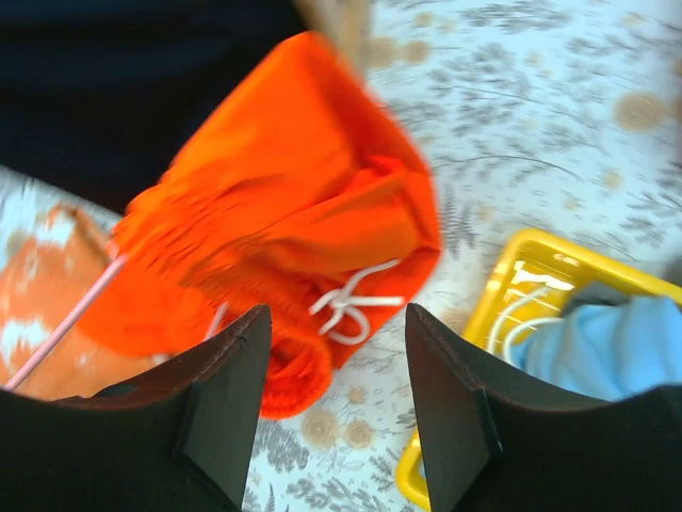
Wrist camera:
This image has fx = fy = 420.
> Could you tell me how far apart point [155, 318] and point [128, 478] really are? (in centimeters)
Roughly 43.8 centimeters.
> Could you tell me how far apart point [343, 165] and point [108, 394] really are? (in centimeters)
Roughly 16.5 centimeters.
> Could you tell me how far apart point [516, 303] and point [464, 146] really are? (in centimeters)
Roughly 16.4 centimeters.
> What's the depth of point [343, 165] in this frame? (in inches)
Roughly 8.4 inches.
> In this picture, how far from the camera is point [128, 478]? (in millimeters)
Roughly 57 millimeters.
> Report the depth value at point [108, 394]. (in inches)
Roughly 2.8 inches.
